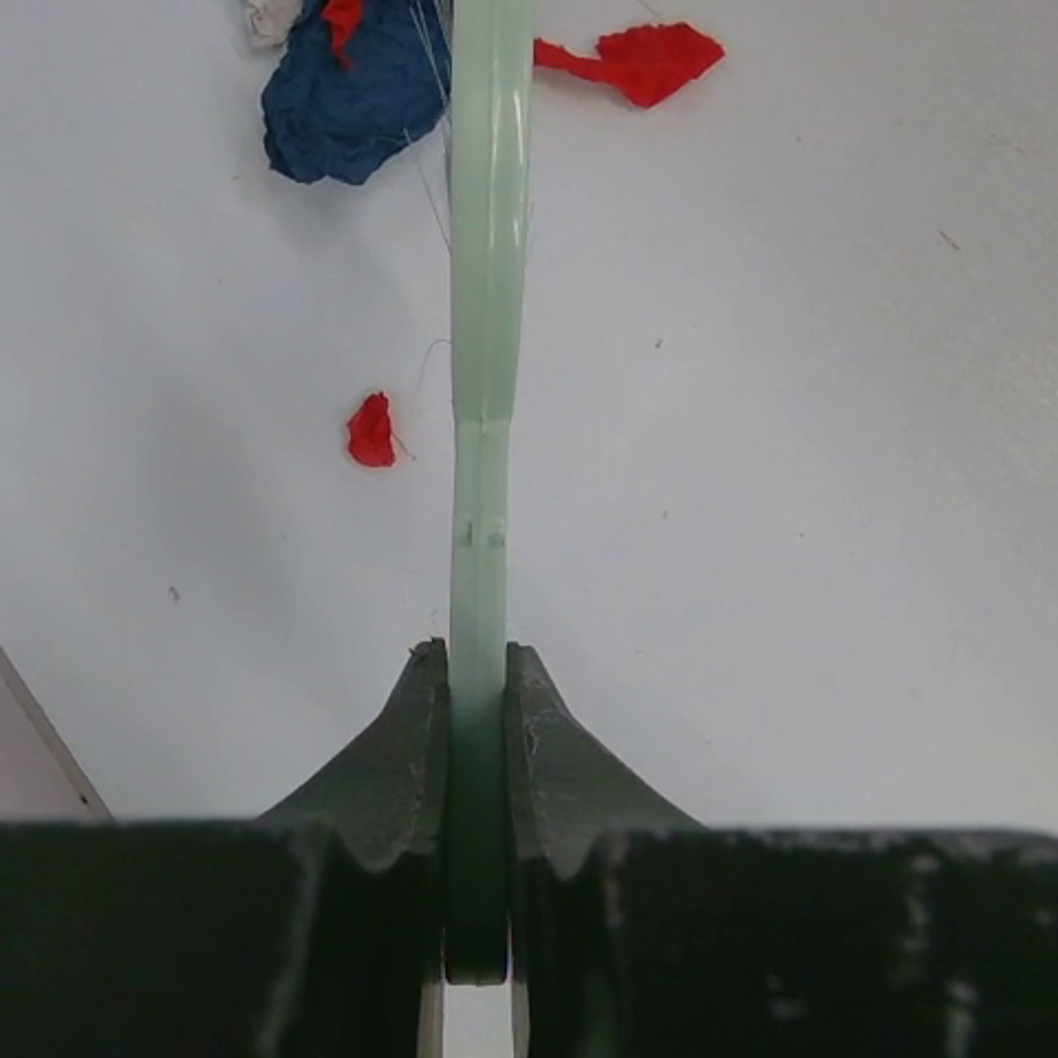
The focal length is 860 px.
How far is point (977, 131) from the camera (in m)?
0.325
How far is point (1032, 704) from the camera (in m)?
0.338
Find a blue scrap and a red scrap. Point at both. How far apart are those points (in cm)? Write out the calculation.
Blue scrap: at (336, 122), depth ≈ 34.4 cm
Red scrap: at (369, 428), depth ≈ 39.3 cm
Gap across the image ≈ 11.8 cm
Depth gap = 39.3 − 34.4 = 4.9 cm
Total distance = √(gap across the image² + depth gap²) = √(11.8² + 4.9²) = 12.8 cm
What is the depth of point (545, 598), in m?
0.381
